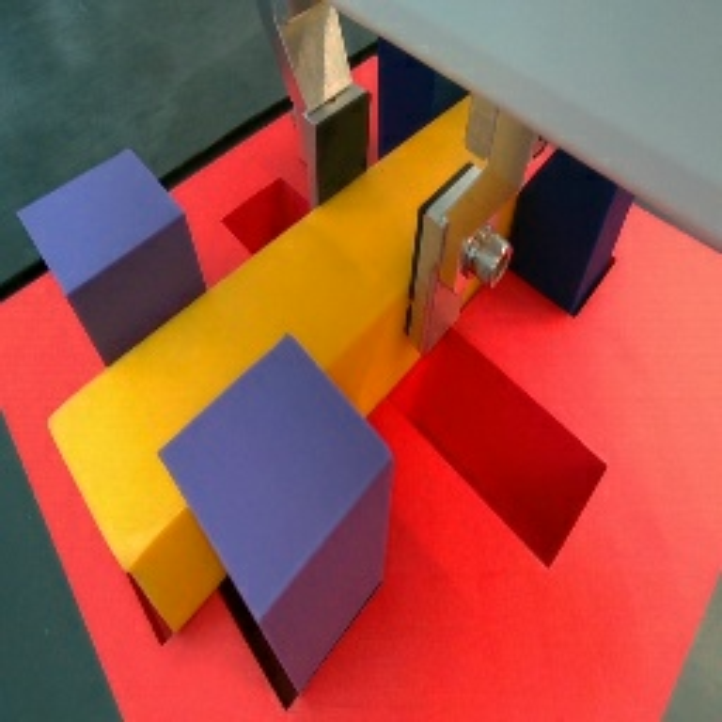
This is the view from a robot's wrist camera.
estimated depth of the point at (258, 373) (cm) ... 8.5
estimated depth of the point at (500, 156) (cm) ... 9.7
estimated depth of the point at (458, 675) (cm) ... 10.9
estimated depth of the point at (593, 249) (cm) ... 14.4
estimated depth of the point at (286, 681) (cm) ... 11.5
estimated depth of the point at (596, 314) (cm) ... 16.3
